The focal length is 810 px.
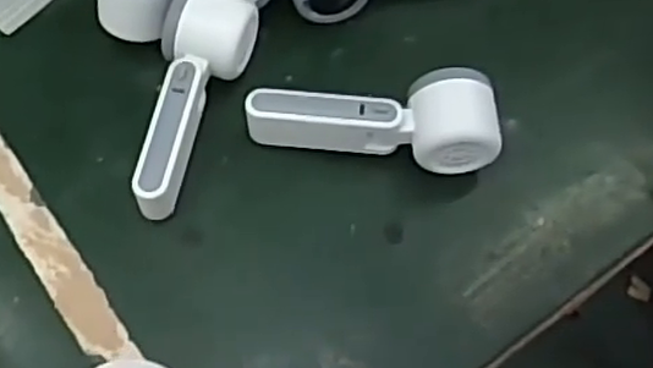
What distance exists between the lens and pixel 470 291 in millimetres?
525

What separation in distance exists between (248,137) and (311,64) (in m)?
0.078

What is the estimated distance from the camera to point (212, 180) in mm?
541

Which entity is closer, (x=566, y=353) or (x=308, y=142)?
(x=308, y=142)

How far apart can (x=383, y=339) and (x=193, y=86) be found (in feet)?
0.664

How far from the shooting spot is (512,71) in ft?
1.996

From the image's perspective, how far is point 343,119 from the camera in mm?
533

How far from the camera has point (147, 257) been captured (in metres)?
0.517

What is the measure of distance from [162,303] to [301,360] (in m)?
0.093

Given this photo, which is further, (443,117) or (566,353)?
(566,353)

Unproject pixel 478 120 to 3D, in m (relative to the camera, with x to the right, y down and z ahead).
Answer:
(0.101, -0.042, 0.537)

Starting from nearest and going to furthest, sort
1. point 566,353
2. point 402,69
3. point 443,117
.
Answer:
point 443,117, point 402,69, point 566,353

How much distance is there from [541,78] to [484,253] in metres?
0.151

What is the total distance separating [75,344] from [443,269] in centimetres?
23.6

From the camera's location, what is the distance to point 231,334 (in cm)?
49.7

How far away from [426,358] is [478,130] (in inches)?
5.97

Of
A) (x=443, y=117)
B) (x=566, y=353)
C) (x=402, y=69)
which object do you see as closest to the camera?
(x=443, y=117)

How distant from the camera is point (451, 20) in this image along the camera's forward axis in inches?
24.79

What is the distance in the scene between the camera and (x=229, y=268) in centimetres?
51.5

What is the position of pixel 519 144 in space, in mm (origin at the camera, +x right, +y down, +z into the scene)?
(136, -28, 577)

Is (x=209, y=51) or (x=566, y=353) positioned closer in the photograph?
(x=209, y=51)

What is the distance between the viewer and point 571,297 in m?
0.529

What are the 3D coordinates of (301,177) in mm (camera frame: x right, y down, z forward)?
(-17, -4, 548)
